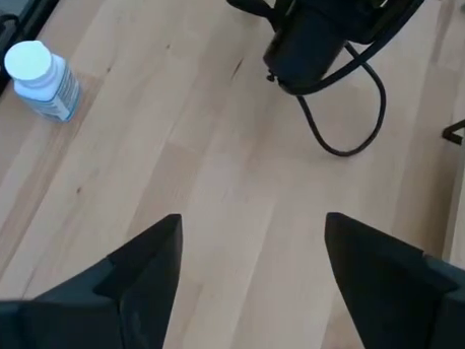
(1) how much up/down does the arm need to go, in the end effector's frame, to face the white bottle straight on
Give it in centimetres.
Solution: up: 2.5 cm
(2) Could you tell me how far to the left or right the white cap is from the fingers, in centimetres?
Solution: left: 19.0 cm
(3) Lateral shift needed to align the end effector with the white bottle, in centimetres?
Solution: left: 18.1 cm
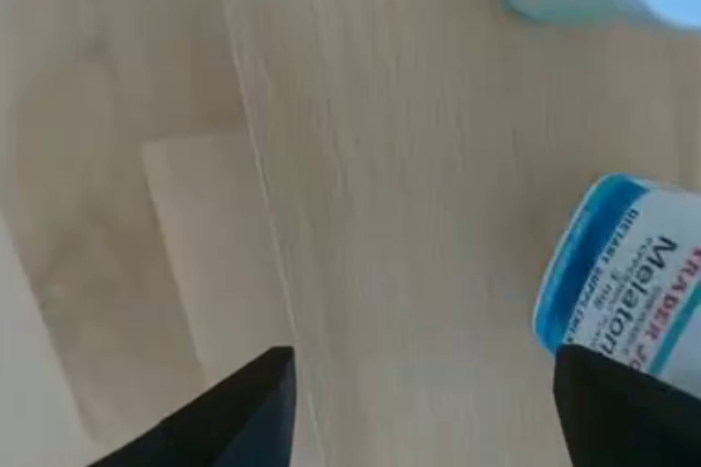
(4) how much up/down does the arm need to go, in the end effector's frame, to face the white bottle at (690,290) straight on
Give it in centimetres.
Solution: up: 1.3 cm
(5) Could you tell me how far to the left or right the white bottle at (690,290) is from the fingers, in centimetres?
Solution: right: 5.3 cm
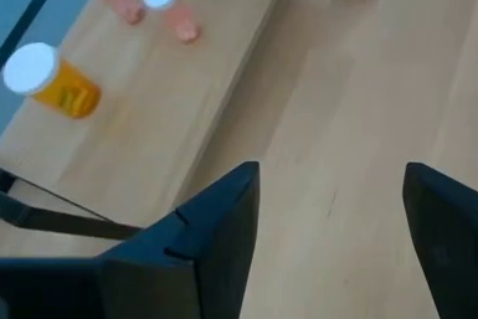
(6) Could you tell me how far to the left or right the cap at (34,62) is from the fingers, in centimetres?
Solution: left: 22.2 cm
